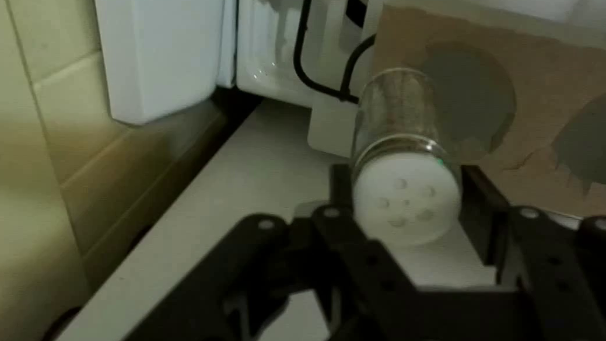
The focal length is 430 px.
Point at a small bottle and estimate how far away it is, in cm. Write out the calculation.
Position in the image: (405, 170)
Opposite edges: (352, 159), (450, 154)
Size in pixels = √((450 - 352)² + (159 - 154)²) = 98 px
True size ≈ 3.4 cm
Distance = focal length × true size / size in pixels = 430 × 3.4 / 98 = 14.9 cm
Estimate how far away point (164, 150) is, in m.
0.472
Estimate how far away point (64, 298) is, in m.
0.383
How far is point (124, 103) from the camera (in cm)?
35.7
